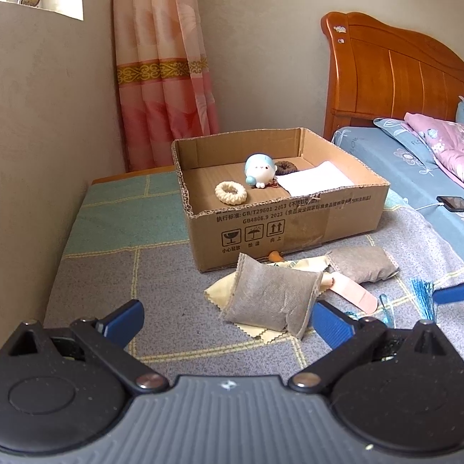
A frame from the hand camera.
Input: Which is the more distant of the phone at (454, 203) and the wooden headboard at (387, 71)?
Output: I'd go with the wooden headboard.
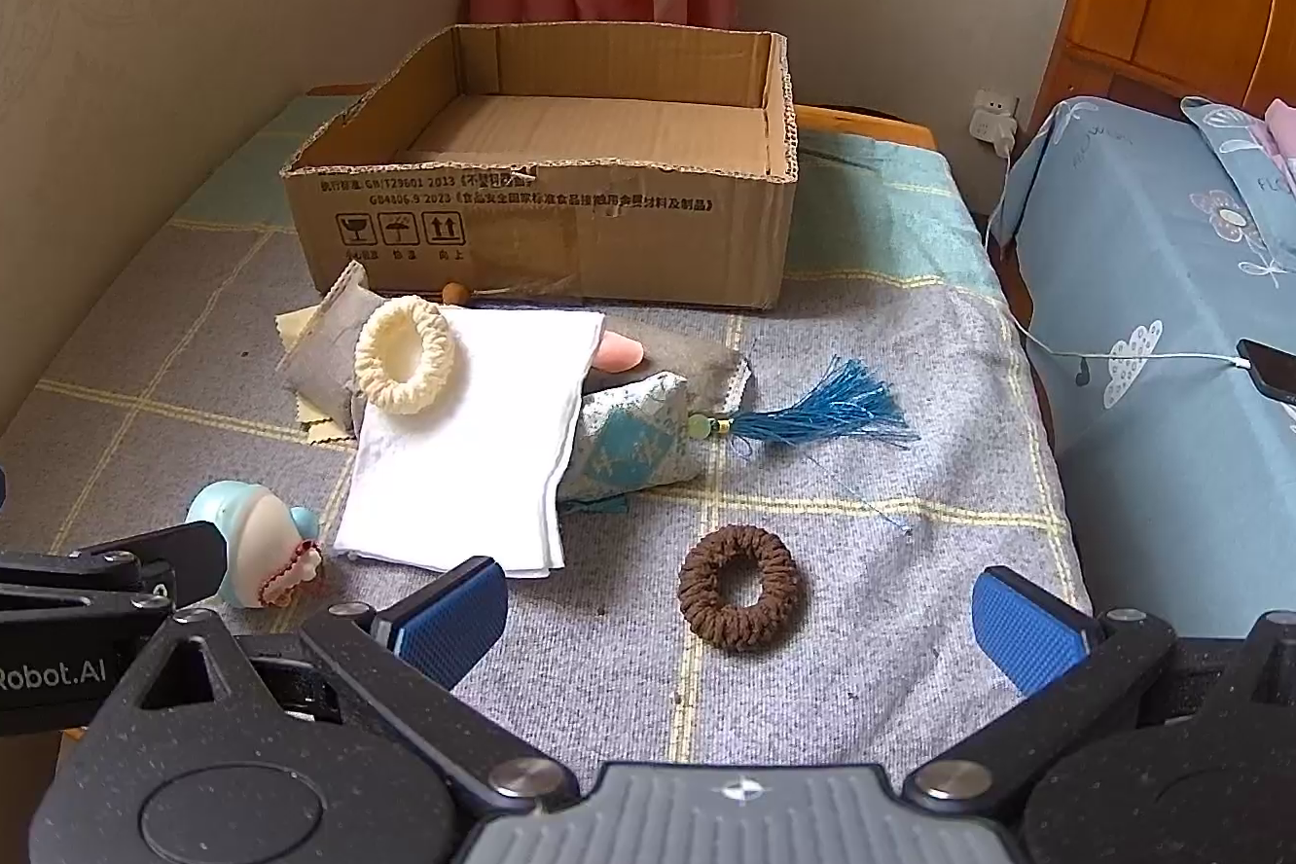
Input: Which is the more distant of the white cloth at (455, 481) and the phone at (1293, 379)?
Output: I'd go with the phone.
